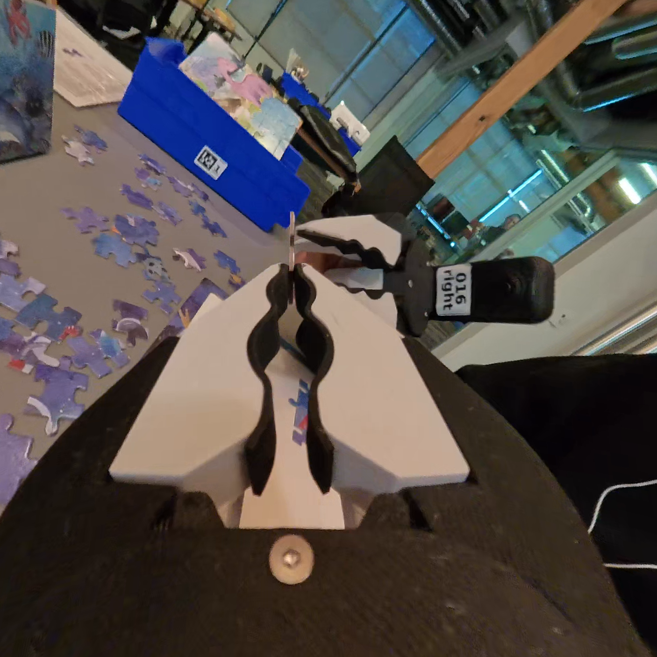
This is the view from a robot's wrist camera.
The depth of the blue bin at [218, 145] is 50cm.
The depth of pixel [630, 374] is 38cm.
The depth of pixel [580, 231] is 445cm.
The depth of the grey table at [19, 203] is 25cm.
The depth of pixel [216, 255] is 42cm.
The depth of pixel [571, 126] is 386cm.
